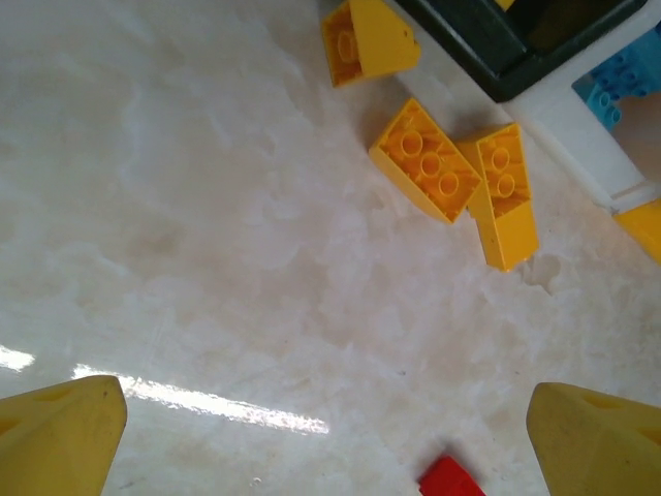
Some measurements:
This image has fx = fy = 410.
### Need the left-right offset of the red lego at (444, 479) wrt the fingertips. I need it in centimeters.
Right: 8 cm

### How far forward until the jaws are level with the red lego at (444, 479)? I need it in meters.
0.11 m

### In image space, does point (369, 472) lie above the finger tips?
No

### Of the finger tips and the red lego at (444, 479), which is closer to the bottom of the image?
The red lego at (444, 479)

